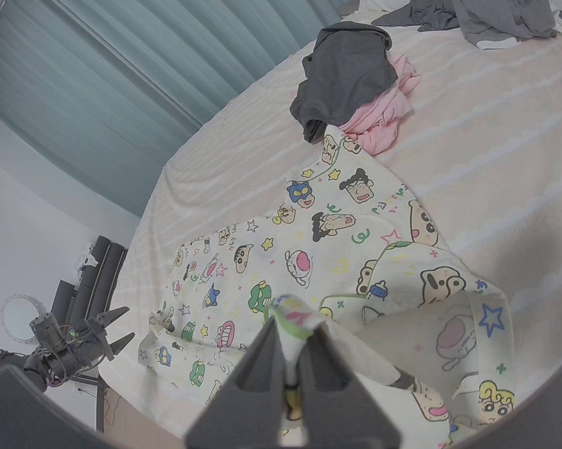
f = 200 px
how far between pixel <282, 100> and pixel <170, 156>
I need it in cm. 152.8 centimeters
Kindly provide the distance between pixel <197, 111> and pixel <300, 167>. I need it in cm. 144.7 centimeters
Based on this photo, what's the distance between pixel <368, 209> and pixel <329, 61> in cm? 27.9 centimeters
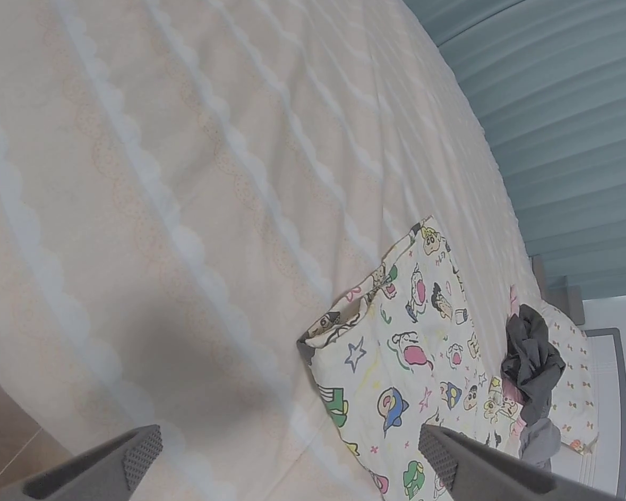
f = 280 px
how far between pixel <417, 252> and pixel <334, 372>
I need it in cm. 21.7 centimeters
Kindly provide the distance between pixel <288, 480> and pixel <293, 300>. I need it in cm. 13.6 centimeters
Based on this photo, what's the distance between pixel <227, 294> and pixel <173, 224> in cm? 5.5 centimeters
